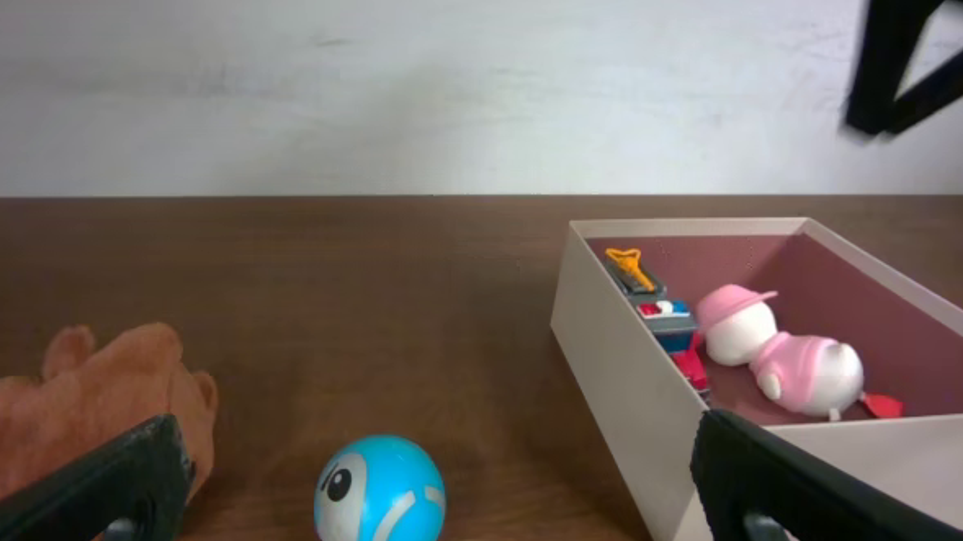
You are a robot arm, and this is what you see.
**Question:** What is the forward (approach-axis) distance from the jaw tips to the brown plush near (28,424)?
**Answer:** About 9.6 cm.

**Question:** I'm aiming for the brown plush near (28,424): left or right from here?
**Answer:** Left.

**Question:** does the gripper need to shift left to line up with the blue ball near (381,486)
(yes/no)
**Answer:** Yes.

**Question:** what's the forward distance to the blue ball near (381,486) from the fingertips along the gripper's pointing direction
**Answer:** About 8.4 cm.

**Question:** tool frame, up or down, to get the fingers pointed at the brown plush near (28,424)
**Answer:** Down.

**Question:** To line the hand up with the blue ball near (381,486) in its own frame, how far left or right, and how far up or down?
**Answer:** Left: 2.6 cm; down: 11.1 cm.

